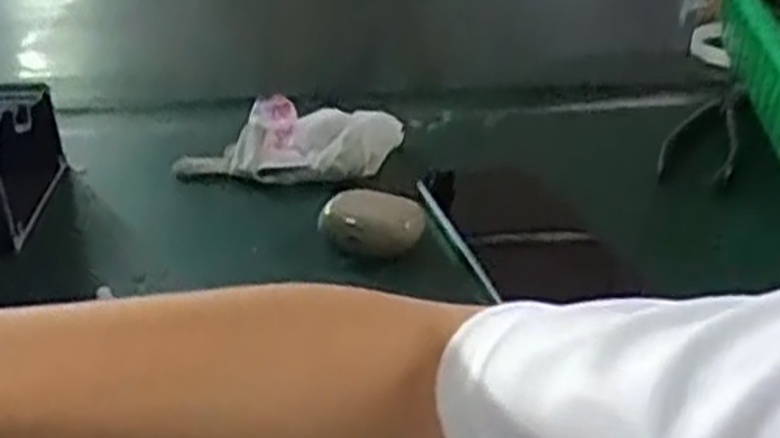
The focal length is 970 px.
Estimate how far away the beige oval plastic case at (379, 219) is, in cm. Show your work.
Edges: (319, 212), (425, 231)
True size ~ 6.4 cm
Apparent size = sqrt((425 - 319)**2 + (231 - 212)**2) = 108 px
Depth = focal length * true size / apparent size = 970 * 6.4 / 108 = 57.5 cm
